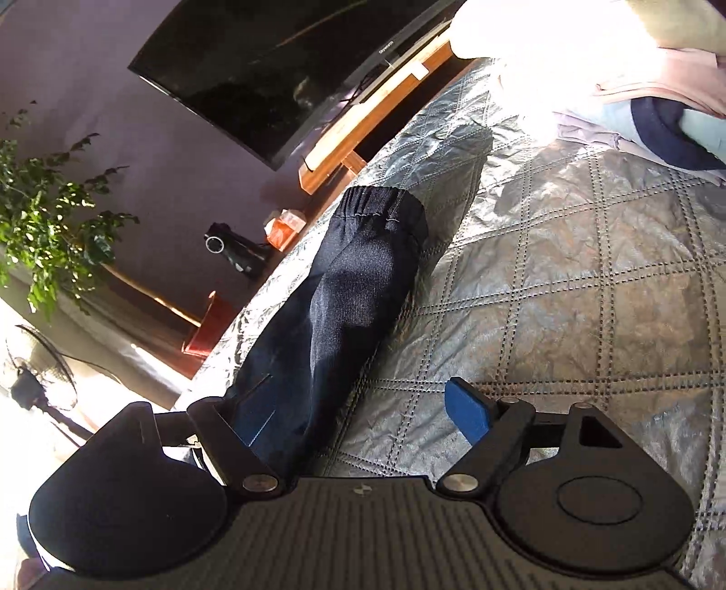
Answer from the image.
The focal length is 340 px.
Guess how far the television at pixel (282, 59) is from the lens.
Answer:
Looks like 31.3 in.
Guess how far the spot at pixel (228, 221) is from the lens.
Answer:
Looks like 50.5 in.
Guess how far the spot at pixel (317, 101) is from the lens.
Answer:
Looks like 35.1 in.
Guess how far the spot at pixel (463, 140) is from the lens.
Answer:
Looks like 11.4 in.
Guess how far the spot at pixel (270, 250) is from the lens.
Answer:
Looks like 48.6 in.
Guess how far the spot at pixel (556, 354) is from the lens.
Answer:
Looks like 5.0 in.
